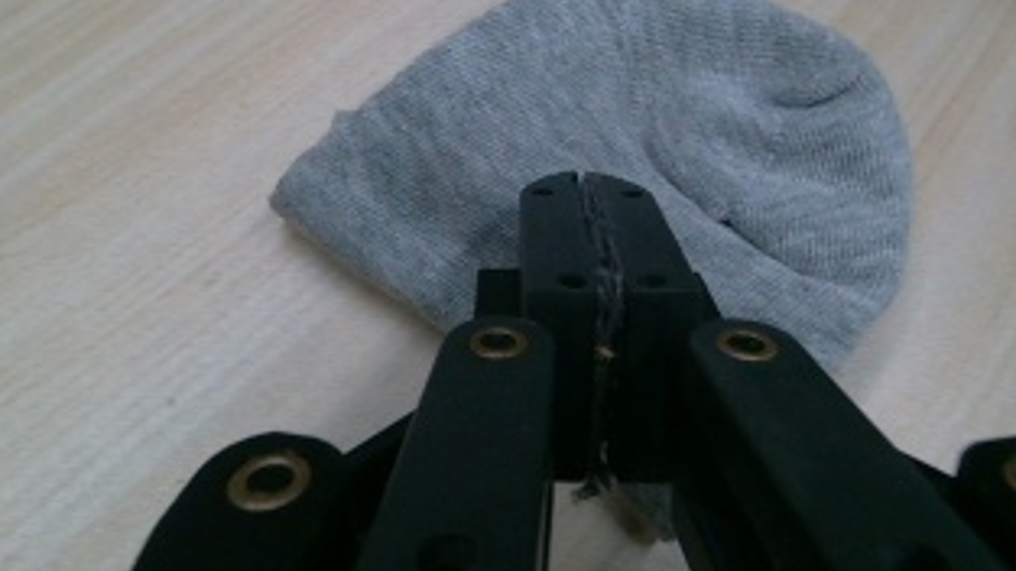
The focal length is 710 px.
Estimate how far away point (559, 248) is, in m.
0.081
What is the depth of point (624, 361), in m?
0.076
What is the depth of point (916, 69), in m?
0.145
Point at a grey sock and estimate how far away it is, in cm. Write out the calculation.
Position in the image: (644, 79)
Edge pixels: (337, 124), (908, 181)
Apparent size = √((908 − 337)² + (181 − 124)²) = 574 px
True size ≈ 9.1 cm
Depth = focal length × true size / apparent size = 710 × 9.1 / 574 = 11.3 cm
